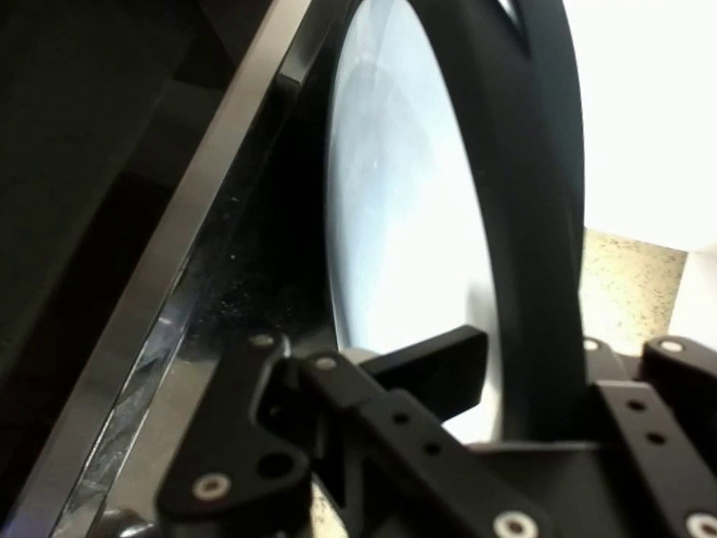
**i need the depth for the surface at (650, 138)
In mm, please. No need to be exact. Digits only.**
487

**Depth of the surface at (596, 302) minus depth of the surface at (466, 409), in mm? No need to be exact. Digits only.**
528

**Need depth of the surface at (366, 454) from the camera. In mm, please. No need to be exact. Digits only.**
96

